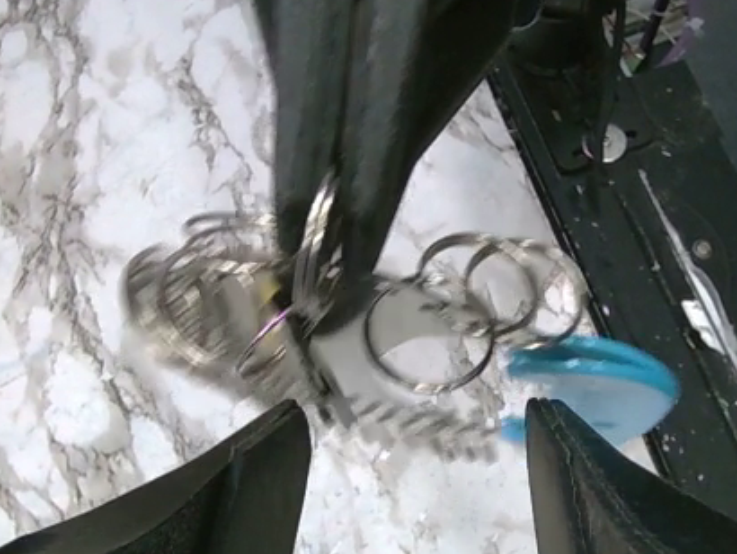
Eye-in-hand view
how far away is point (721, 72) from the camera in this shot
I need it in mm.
about 478mm
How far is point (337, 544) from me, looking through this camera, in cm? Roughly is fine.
about 42cm
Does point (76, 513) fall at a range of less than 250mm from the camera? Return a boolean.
false
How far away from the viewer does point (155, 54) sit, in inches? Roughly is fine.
about 22in
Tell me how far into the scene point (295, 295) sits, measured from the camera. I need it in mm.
about 100mm
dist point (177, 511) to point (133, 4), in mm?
about 581mm
